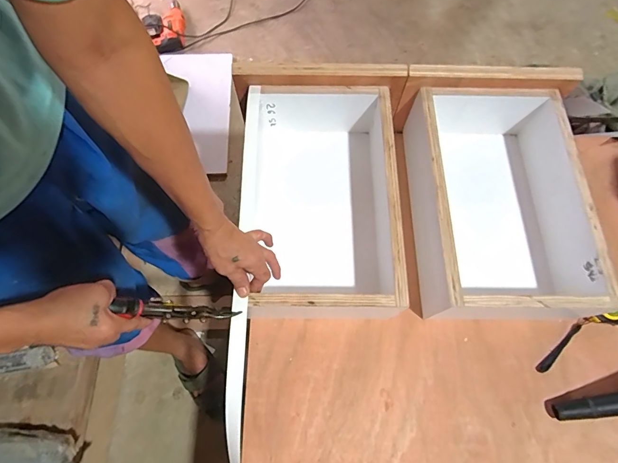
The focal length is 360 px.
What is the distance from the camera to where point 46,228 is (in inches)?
17.12

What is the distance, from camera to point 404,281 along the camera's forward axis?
54.4cm

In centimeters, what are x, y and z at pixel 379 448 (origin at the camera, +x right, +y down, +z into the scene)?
(11.4, 34.9, 58.5)

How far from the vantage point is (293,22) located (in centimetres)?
159.7

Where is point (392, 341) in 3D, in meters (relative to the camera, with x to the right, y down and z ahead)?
(0.149, 0.197, 0.648)

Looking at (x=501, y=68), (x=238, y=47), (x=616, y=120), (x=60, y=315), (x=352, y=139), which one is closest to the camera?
(x=60, y=315)

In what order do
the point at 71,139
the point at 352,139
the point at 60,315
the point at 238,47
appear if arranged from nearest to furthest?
1. the point at 60,315
2. the point at 71,139
3. the point at 352,139
4. the point at 238,47

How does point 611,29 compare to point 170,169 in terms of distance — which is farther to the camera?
point 611,29

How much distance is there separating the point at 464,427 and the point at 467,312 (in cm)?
18.8

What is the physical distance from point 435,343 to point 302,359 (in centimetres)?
23.7

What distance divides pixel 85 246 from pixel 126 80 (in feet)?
0.945

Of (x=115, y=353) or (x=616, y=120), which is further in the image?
(x=616, y=120)

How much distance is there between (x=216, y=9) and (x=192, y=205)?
4.945 feet

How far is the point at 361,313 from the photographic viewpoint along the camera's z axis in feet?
2.102

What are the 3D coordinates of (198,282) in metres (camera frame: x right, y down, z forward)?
(-0.322, 0.150, 1.057)

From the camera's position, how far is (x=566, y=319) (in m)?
0.644

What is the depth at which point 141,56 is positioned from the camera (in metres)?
0.303

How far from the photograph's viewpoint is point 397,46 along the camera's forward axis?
5.036 ft

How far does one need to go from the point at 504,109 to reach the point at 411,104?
19.6 centimetres

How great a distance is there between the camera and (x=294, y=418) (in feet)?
1.993

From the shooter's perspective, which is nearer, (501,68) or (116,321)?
(116,321)

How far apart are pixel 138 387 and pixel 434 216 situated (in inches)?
37.14

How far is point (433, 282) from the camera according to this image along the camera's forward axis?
2.132ft
